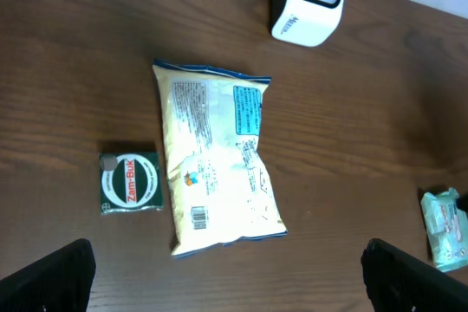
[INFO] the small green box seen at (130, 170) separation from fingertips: 22.4 centimetres
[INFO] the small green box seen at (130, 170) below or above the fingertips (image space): above
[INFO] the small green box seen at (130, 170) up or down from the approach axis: down
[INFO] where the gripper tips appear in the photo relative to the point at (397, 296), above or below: above
